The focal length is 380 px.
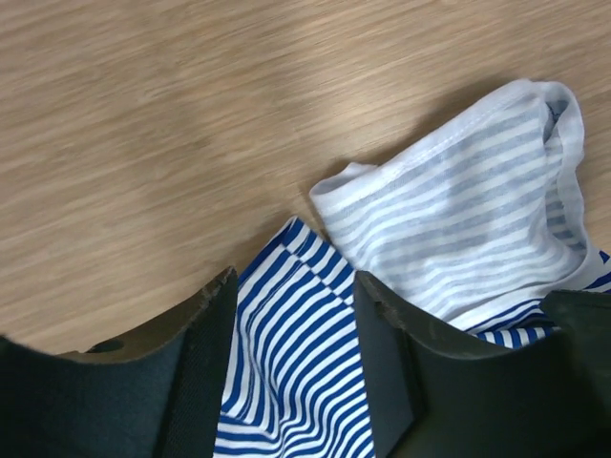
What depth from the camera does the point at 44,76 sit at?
16.4cm

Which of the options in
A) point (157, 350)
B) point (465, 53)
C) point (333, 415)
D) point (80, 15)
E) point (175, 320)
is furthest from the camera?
point (333, 415)

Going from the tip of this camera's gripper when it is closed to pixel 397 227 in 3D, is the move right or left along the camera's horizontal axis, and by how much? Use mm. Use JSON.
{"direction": "right", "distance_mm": 54}

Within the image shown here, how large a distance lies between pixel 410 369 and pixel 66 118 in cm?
18.3

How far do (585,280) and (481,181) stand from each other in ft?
0.26

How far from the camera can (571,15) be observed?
198 mm

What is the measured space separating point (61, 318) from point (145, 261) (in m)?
0.06

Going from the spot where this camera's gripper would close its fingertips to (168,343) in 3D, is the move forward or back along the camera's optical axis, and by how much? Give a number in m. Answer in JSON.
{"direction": "back", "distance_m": 0.073}

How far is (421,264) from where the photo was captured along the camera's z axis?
0.20m

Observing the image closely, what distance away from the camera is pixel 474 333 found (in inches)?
8.78

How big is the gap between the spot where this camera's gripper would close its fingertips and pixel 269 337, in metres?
0.07

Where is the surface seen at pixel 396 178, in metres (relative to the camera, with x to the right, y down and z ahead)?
(0.046, -0.027, 0.192)

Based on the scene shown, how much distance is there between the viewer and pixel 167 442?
7.0 centimetres

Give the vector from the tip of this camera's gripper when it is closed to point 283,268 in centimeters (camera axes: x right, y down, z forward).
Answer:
(-0.9, 0.1, 4.5)

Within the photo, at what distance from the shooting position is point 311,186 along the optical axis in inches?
8.03

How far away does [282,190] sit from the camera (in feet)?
0.66

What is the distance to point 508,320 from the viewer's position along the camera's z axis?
221 millimetres

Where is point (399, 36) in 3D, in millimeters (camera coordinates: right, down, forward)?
(47, -97, 186)

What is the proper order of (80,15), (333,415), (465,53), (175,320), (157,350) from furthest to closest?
(333,415)
(465,53)
(80,15)
(175,320)
(157,350)

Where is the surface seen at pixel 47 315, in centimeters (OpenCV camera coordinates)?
(-14.1, 4.6, 20.1)

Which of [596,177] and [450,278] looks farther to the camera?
[596,177]

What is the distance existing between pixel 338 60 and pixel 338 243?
3.68 inches

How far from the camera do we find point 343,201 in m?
0.19

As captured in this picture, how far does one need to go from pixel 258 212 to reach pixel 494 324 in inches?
6.06

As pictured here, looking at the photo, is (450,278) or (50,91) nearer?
(50,91)

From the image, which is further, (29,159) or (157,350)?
(29,159)

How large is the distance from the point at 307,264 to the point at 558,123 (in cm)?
15.2
